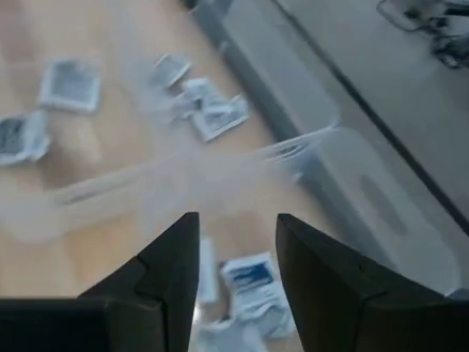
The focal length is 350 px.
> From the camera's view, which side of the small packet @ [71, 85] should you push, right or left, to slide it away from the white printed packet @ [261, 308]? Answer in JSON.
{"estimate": "right"}
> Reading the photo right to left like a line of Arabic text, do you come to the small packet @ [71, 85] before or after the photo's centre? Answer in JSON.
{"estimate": "after"}
